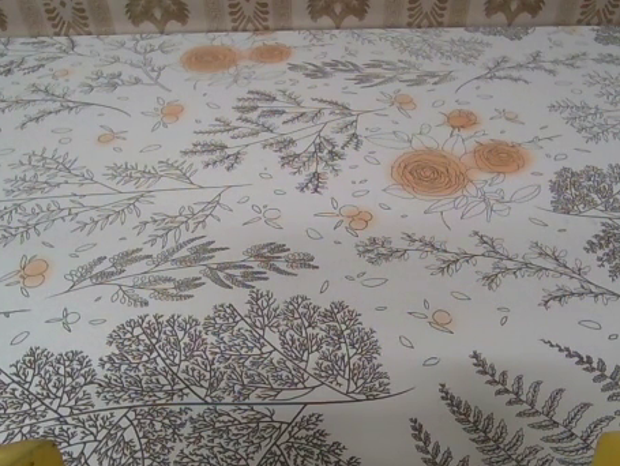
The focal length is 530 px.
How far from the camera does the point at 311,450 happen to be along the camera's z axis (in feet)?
0.571

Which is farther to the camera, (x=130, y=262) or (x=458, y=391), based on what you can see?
(x=130, y=262)

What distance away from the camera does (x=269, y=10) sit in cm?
43.0

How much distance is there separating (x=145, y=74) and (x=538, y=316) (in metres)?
0.284

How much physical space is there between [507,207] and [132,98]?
0.756 feet

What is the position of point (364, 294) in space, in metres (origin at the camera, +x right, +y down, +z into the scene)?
(0.023, 0.026, 0.221)

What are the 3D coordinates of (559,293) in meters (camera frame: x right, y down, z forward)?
(0.105, 0.026, 0.219)

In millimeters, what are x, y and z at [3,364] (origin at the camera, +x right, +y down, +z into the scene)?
(-116, 50, 200)

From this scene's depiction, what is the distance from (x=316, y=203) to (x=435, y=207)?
0.190 feet

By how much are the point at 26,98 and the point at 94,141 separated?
0.072 meters

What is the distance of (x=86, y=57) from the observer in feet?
1.230

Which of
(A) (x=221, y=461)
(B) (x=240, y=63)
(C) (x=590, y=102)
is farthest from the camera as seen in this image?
(B) (x=240, y=63)

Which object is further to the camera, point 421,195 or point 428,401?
point 421,195

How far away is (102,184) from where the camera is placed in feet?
0.904

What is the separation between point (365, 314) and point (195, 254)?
81 mm

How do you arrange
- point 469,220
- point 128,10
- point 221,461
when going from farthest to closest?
point 128,10
point 469,220
point 221,461

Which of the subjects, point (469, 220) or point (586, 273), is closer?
point (586, 273)

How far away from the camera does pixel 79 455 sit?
0.174 meters

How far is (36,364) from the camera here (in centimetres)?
20.0

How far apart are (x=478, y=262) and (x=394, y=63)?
18.3 centimetres

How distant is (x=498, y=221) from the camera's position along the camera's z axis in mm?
252

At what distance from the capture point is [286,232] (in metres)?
0.249

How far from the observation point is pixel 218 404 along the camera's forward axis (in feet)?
0.613
